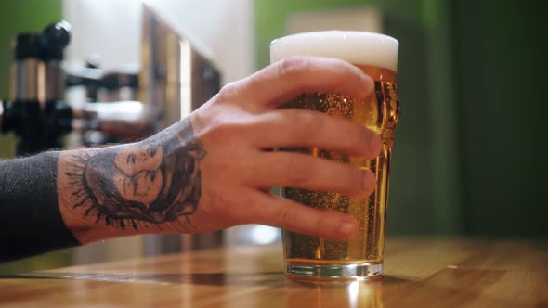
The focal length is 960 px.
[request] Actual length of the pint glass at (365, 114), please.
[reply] 15.2 cm
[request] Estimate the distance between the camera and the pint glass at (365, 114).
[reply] 58.8 cm
